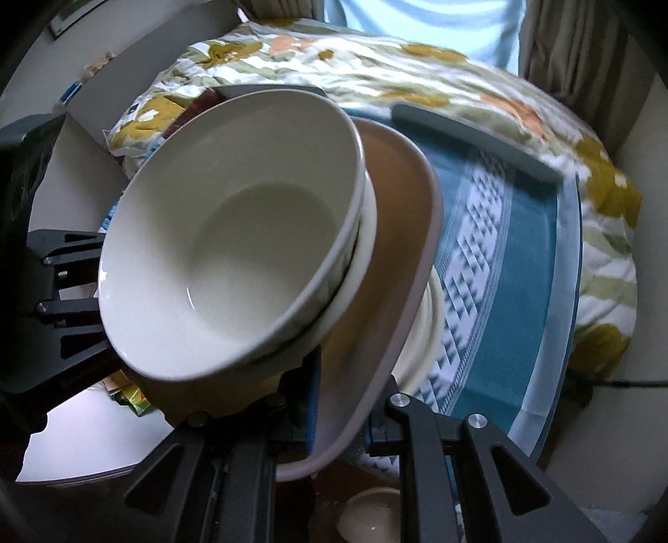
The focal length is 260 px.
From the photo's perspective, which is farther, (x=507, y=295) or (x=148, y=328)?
(x=507, y=295)

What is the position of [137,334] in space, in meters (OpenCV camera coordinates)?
(-0.079, 0.020, 0.079)

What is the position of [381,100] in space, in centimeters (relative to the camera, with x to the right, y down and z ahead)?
(11.9, -46.0, 51.4)

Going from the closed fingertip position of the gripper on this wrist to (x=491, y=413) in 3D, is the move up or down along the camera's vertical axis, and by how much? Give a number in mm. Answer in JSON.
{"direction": "down", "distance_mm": 84}

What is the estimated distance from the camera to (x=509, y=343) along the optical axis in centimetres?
20.2

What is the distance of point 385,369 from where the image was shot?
7.2 cm

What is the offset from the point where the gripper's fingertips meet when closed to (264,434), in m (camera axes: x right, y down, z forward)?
(-0.021, 0.006, -0.067)

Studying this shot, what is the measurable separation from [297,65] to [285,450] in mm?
1091

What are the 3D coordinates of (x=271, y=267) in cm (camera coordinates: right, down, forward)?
(-2.7, -0.7, 10.7)

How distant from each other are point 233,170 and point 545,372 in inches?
12.15

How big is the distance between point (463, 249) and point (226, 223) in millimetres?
221

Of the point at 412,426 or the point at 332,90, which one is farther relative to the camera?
the point at 332,90

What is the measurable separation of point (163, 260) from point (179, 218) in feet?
0.08

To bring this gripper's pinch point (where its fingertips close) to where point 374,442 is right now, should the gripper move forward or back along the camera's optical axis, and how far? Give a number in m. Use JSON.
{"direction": "back", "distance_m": 0.066}

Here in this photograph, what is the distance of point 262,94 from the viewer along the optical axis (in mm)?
86

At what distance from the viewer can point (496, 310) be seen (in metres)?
0.21

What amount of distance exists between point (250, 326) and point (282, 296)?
1.8 centimetres

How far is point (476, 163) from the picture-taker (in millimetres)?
270

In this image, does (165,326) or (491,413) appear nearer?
(165,326)

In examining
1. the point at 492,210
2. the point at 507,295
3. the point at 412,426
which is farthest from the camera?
the point at 492,210

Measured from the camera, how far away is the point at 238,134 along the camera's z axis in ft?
0.33

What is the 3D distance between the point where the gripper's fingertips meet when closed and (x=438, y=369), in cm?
12.5

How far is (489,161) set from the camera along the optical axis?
26.8cm

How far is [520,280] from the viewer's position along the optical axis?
22.0 cm

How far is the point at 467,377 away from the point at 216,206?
0.24 meters

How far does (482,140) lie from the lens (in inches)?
10.28

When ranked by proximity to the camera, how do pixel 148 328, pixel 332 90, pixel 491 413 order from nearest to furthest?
pixel 148 328 < pixel 491 413 < pixel 332 90
